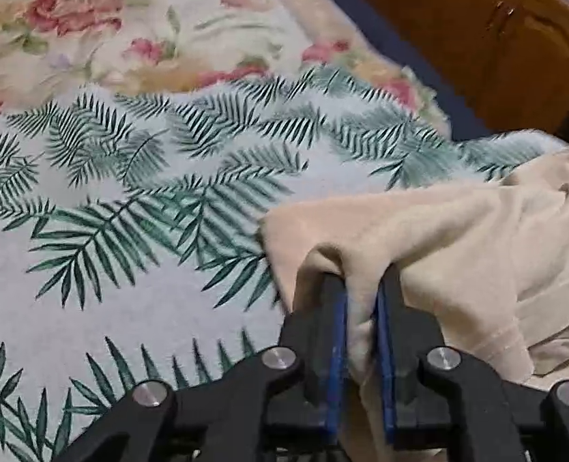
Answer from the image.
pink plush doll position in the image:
pink plush doll not found
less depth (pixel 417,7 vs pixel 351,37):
pixel 351,37
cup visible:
false
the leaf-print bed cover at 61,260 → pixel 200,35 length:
75.9 cm
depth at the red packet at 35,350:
red packet not visible
